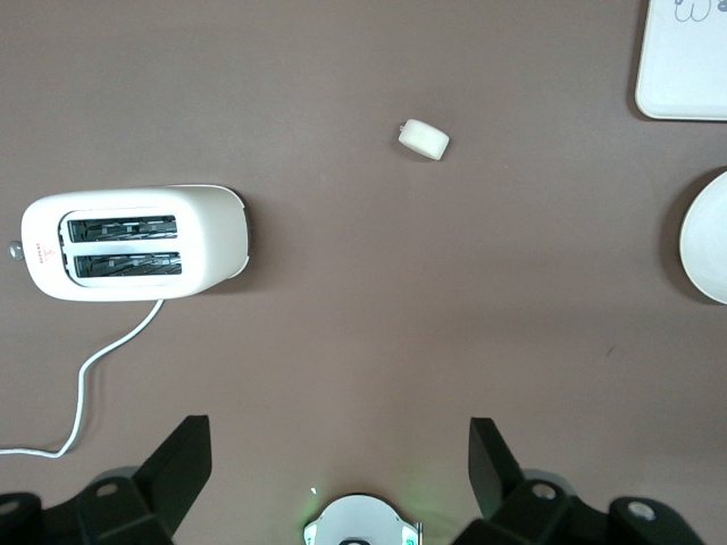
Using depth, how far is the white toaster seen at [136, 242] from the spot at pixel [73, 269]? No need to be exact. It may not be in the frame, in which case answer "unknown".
8 centimeters.
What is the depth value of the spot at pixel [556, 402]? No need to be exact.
68 centimeters.
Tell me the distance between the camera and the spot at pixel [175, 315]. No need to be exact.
68 centimeters.
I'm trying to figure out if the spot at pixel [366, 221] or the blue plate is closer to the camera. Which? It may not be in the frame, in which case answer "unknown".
unknown
